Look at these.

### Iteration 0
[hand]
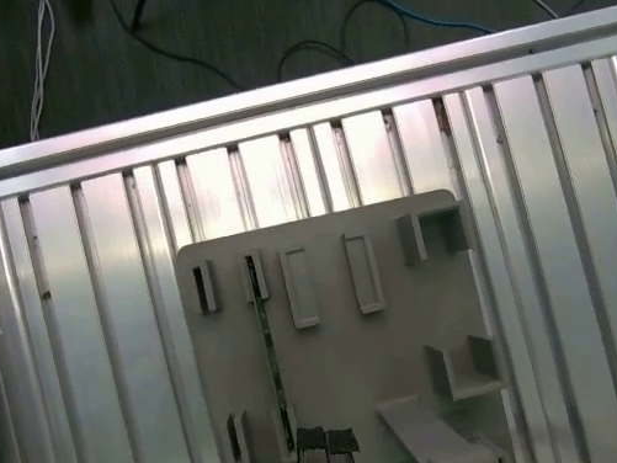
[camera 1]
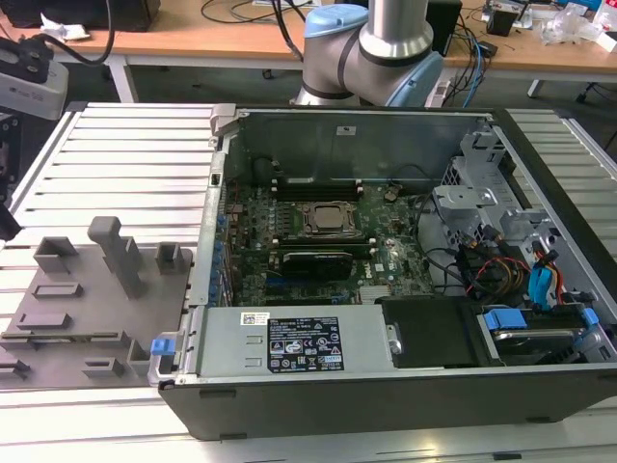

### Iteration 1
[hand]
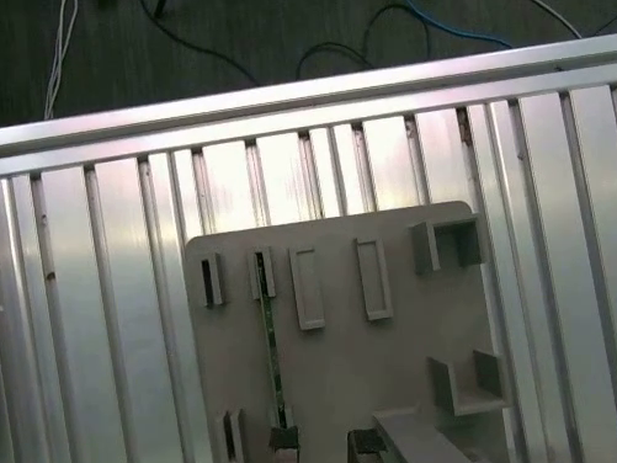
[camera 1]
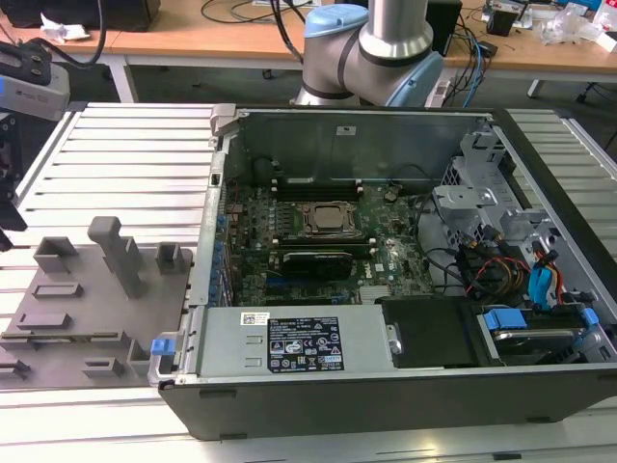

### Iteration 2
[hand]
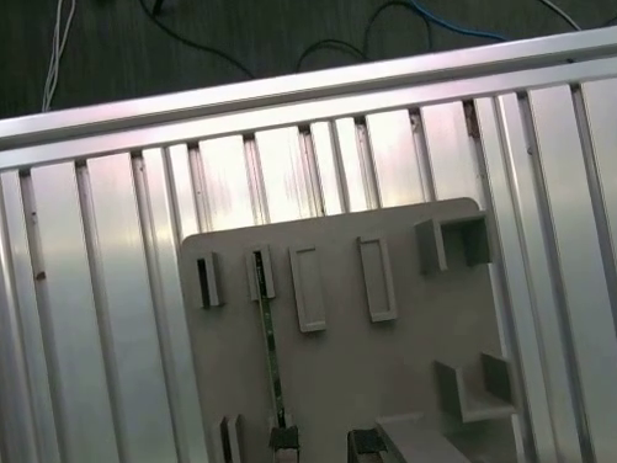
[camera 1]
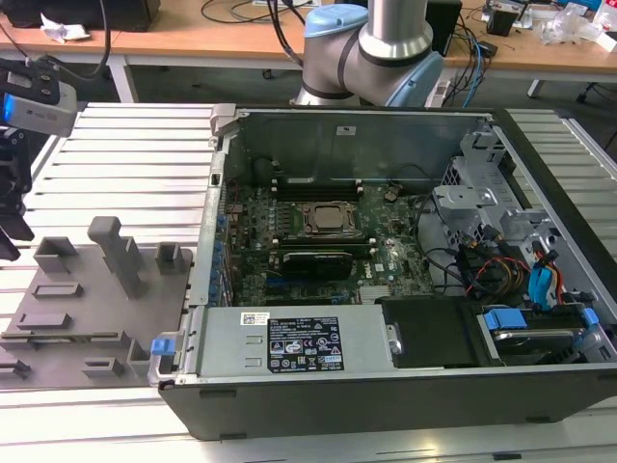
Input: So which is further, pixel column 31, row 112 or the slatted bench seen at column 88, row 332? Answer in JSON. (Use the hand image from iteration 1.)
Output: {"value": "pixel column 31, row 112"}
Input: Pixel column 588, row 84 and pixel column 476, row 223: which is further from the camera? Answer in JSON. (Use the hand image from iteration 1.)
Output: {"value": "pixel column 588, row 84"}
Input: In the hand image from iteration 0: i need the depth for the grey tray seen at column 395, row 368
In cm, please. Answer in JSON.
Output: {"value_cm": 34.6}
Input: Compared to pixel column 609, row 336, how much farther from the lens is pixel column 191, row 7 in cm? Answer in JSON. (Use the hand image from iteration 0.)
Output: {"value_cm": 87.9}
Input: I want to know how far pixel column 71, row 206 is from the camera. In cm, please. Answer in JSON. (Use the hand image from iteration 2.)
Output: {"value_cm": 33.8}
